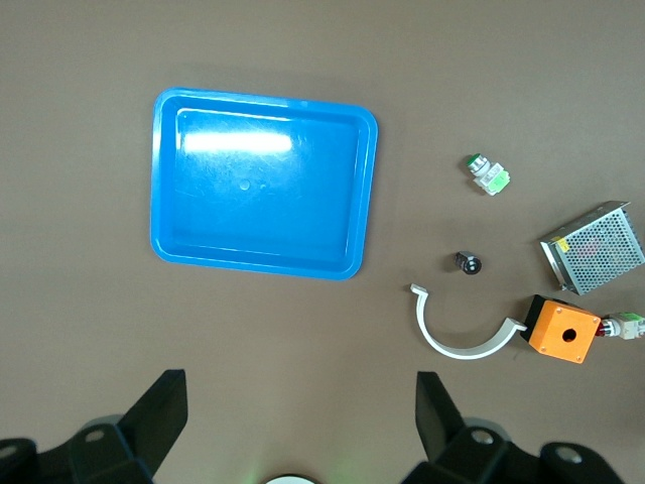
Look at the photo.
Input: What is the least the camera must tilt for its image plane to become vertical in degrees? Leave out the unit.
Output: 80
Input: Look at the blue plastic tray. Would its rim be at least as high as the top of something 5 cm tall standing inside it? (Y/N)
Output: N
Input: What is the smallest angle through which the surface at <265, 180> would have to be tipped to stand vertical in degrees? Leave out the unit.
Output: 90
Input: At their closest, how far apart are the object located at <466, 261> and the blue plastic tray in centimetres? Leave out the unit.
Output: 14
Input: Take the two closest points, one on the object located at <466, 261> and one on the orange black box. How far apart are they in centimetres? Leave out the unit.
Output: 12
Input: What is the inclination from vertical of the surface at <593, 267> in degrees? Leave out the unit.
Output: 88
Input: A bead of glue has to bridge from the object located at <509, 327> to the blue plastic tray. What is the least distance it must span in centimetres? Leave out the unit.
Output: 9
